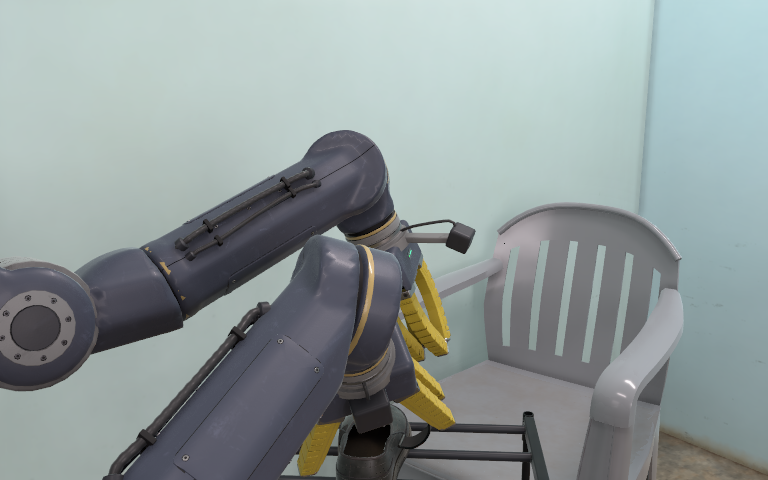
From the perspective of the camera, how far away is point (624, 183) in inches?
83.16

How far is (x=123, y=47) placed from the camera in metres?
1.14

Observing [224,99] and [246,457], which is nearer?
[246,457]

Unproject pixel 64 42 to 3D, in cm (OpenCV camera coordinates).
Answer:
(-47.4, -29.3, 108.5)

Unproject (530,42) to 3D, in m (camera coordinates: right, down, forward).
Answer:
(0.349, -0.470, 1.743)

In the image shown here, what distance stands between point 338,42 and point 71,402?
79.4cm

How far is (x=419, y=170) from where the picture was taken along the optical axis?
1.59 metres

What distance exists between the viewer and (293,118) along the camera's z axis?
1.36m

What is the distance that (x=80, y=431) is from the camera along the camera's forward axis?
121.1 centimetres

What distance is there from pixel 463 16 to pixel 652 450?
98.3 cm

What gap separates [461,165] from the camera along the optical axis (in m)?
1.67

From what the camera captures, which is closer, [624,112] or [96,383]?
[96,383]

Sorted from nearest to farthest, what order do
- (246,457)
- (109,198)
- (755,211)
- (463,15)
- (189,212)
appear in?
(246,457) → (109,198) → (189,212) → (463,15) → (755,211)

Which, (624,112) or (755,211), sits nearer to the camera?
(755,211)

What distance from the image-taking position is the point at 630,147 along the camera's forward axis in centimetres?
209.8

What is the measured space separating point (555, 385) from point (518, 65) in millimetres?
745

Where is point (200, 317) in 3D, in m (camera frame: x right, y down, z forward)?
(-0.329, 0.139, 1.314)

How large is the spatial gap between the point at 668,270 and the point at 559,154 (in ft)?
1.70

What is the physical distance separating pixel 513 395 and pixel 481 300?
0.934ft

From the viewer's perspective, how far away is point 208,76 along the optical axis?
1240 millimetres

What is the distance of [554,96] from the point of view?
6.028 ft

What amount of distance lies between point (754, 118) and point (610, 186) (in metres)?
0.40

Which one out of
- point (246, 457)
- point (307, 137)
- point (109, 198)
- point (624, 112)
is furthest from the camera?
point (624, 112)
